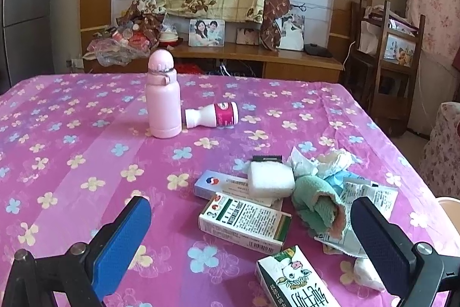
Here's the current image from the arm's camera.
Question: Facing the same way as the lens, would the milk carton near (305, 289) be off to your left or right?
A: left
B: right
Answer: B

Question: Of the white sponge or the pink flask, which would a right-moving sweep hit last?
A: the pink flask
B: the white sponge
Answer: B

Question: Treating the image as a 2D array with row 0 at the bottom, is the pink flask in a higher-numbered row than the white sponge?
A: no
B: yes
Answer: B

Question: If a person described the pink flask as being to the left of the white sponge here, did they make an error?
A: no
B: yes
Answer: A

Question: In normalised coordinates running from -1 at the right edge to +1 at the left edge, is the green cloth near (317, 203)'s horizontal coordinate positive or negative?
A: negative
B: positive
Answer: A

